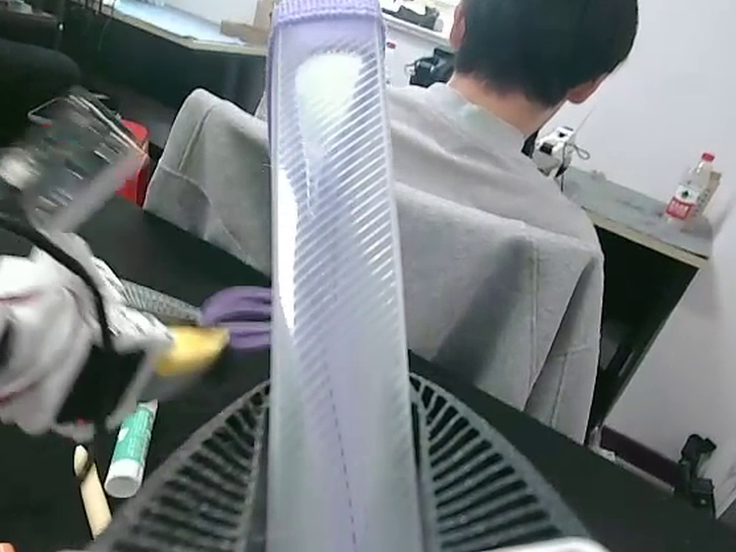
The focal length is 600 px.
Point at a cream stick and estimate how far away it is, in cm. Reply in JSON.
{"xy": [90, 491], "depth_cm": 34.6}
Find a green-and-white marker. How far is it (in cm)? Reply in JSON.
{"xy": [133, 452], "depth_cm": 36.0}
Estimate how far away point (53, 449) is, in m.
0.371
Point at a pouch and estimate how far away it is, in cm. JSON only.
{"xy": [331, 233], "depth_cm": 12.0}
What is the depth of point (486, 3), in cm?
64.0
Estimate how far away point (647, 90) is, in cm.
188.3
